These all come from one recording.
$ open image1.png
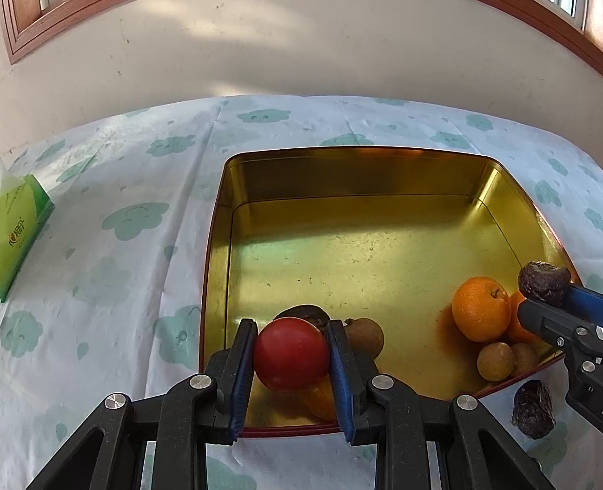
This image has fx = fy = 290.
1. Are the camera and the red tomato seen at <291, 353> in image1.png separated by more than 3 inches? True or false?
True
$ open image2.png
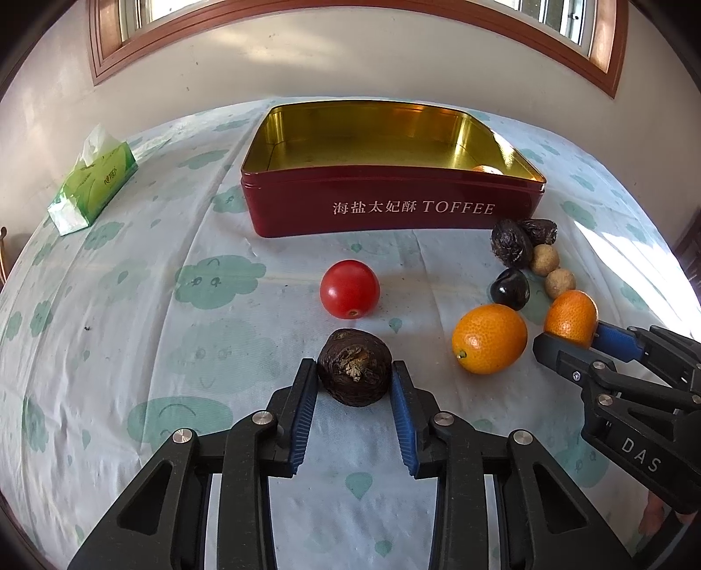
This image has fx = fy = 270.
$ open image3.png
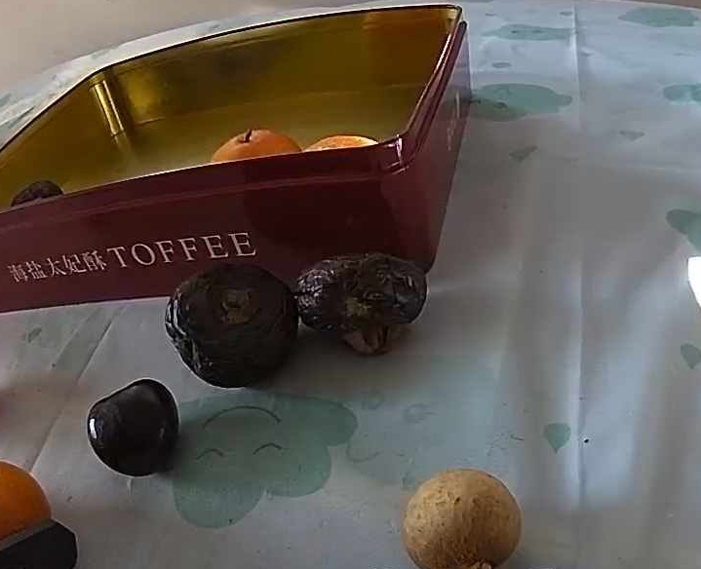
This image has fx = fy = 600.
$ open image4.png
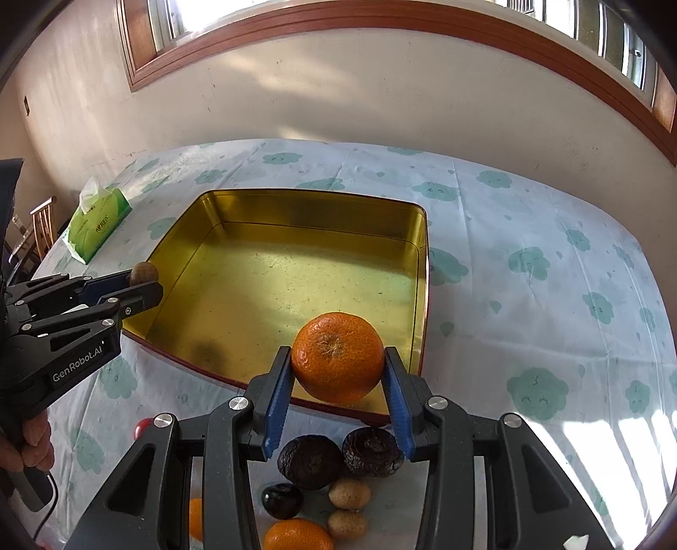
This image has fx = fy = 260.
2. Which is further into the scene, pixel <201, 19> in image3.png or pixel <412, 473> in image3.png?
pixel <201, 19> in image3.png
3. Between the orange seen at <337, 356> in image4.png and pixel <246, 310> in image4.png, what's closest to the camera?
orange seen at <337, 356> in image4.png
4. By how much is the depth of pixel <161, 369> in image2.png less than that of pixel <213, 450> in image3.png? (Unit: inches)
1.6
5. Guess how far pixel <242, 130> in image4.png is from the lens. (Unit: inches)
21.7
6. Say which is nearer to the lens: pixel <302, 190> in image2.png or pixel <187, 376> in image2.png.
pixel <187, 376> in image2.png
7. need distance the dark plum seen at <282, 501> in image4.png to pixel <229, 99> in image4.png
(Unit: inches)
29.0
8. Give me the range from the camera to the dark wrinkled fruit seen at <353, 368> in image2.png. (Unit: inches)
4.3
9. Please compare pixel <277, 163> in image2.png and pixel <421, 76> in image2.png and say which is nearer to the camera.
pixel <277, 163> in image2.png
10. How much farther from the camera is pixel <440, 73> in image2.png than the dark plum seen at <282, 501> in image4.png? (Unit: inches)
13.2
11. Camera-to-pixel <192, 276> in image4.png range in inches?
9.6
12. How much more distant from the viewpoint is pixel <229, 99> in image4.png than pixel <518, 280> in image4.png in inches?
10.5
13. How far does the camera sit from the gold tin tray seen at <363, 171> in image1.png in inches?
8.7
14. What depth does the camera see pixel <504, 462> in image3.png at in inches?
5.5
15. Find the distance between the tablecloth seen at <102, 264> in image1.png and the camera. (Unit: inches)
7.6
